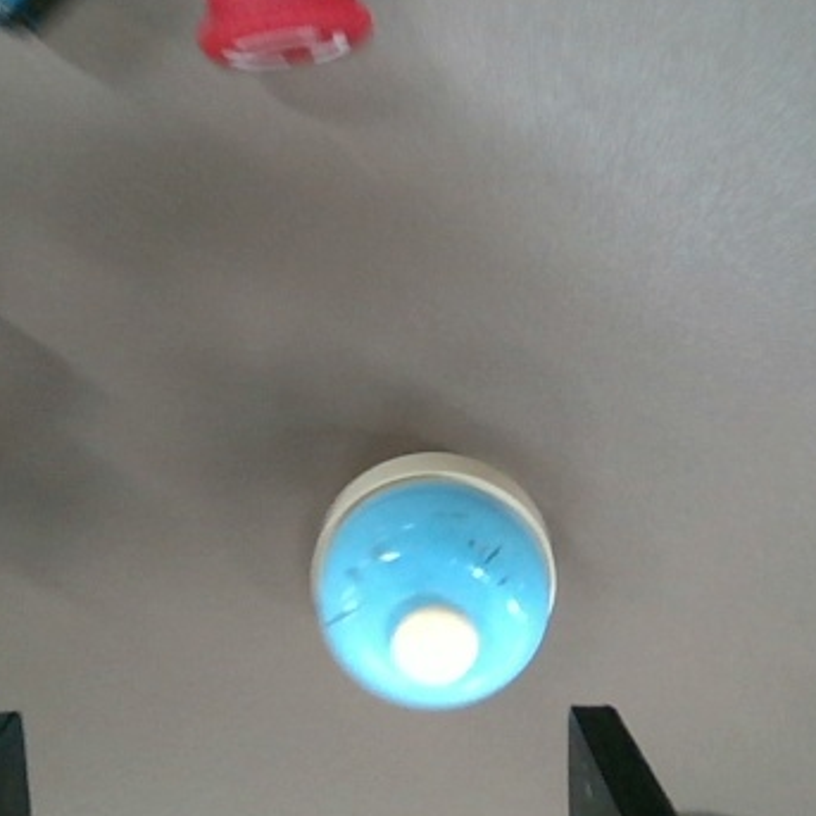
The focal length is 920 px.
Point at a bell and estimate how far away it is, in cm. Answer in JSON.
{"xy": [434, 579], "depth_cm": 21.5}
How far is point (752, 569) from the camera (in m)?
0.247
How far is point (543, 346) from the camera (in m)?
0.236
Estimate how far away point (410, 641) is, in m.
0.216
